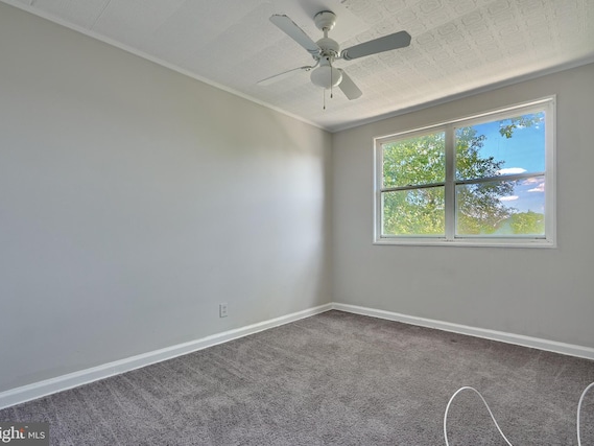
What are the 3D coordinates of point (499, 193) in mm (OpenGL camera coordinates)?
(2006, 289, -3025)

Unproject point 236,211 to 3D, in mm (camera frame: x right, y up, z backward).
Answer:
(-608, 116, -3235)

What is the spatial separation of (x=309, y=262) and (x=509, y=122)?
264 centimetres

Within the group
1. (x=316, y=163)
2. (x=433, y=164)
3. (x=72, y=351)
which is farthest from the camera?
(x=316, y=163)

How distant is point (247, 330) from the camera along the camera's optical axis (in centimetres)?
327

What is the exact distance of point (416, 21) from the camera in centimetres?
210

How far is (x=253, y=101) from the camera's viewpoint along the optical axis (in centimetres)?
341

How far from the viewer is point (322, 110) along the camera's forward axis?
368cm

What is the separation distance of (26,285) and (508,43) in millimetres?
3738

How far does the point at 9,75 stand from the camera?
2.04 metres

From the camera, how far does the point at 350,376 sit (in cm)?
229

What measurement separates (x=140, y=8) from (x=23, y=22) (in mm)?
737

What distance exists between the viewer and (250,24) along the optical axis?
2.18 meters

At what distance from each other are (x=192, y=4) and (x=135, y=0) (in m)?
0.34

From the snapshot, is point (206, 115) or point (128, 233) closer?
point (128, 233)

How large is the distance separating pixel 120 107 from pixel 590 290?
13.2 ft

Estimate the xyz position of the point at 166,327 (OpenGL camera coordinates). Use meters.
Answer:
(-1.09, -0.88, -2.70)

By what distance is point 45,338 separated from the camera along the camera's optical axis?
2.13 metres

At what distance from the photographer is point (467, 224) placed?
3.25m

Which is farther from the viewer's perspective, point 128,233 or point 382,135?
point 382,135

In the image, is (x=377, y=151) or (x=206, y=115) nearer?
(x=206, y=115)

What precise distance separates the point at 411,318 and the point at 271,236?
1.85m

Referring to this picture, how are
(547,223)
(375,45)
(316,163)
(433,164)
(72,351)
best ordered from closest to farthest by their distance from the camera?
(375,45), (72,351), (547,223), (433,164), (316,163)
